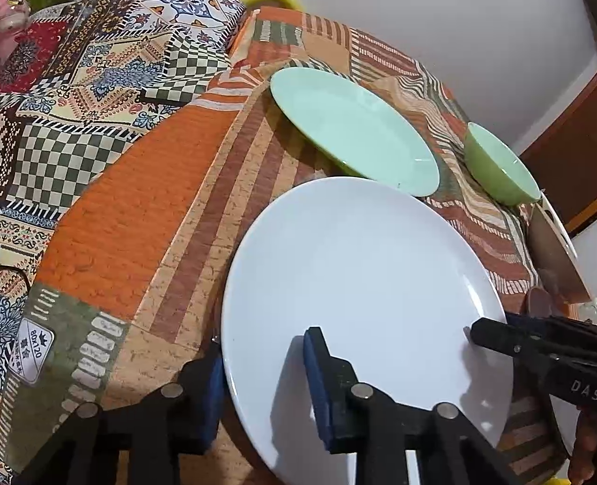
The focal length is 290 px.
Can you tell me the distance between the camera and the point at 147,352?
98 mm

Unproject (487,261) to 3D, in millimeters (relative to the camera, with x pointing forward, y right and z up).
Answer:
(217, 169, -14)

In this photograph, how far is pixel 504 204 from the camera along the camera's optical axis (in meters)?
0.310

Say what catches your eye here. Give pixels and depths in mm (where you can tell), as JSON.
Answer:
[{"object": "mint green plate", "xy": [352, 124], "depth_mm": 261}, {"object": "white plate", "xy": [362, 288], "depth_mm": 149}, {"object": "desk", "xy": [155, 222], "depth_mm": 140}, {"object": "green bowl", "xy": [502, 166]}]

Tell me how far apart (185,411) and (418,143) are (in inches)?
12.36

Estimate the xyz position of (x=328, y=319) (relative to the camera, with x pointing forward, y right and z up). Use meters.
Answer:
(0.132, 0.015, -0.036)

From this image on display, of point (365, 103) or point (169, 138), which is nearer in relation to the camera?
point (169, 138)

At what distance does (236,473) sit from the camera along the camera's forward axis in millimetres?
80

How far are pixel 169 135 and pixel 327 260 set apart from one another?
0.472 ft

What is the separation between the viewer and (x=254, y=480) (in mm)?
81

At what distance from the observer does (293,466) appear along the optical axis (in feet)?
0.254

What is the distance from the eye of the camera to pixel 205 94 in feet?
0.725

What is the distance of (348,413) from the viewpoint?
7.0 cm

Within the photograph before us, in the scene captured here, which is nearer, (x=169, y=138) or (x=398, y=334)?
(x=398, y=334)

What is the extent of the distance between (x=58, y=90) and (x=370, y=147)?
0.383 meters

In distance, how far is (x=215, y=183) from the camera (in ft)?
0.551

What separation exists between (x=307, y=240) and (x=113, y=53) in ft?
1.495

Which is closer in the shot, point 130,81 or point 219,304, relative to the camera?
point 219,304
